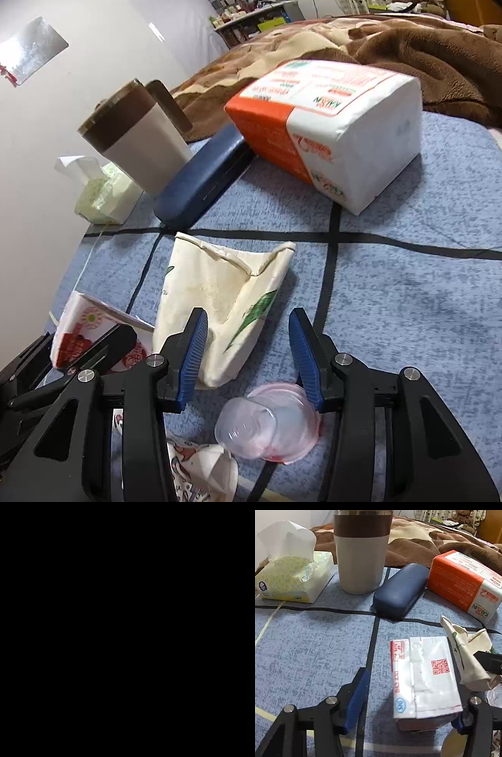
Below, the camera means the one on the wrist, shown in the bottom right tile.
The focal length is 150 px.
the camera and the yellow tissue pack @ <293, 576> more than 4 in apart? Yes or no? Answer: Yes
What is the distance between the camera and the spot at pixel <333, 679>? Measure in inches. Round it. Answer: 6 in
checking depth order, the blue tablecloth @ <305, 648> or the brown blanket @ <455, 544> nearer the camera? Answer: The blue tablecloth
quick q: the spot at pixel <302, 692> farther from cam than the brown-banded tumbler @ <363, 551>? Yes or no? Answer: No
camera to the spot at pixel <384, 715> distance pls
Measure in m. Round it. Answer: 0.12 m
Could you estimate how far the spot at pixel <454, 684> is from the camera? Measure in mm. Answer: 72 mm
